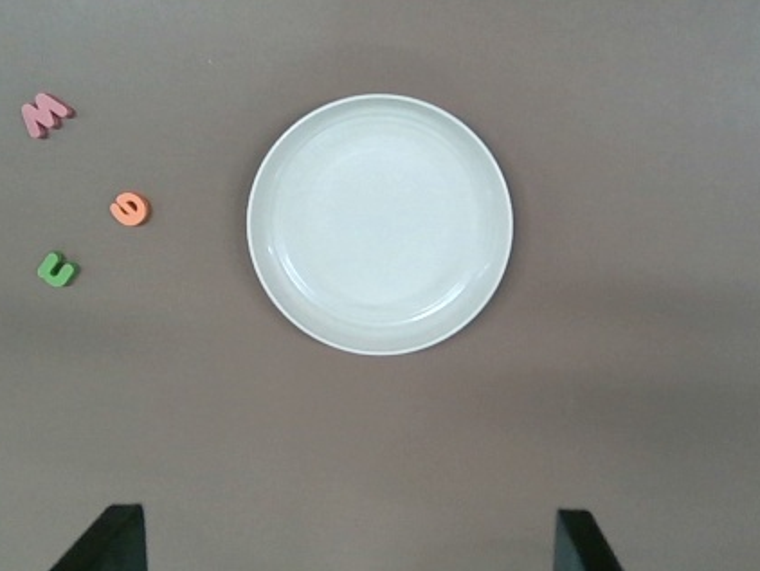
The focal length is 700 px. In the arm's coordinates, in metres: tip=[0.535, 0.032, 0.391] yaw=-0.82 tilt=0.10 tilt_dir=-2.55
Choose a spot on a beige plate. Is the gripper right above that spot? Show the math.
Beige plate: at (380, 226)
Where the gripper would land: (390, 241)
Error right in the picture: about -0.007 m
Error up in the picture: about 0.012 m
Picture right, in the arm's axes = (cos(yaw), sin(yaw)) = (cos(-0.82), sin(-0.82)) = (0.682, -0.731)
Picture up, in the arm's axes = (-sin(yaw), cos(yaw)) = (0.731, 0.682)
Move = error right * picture right + error up * picture up = -0.007 * (0.682, -0.731) + 0.012 * (0.731, 0.682) = (0.004, 0.013) m
New position = tip + move = (0.535, 0.032) + (0.004, 0.013) = (0.539, 0.045) m
Distance to move = sqrt(0.004^2 + 0.013^2) = 0.014 m
Lined up (within 0.02 m)? 0.014 < 0.02, so yes
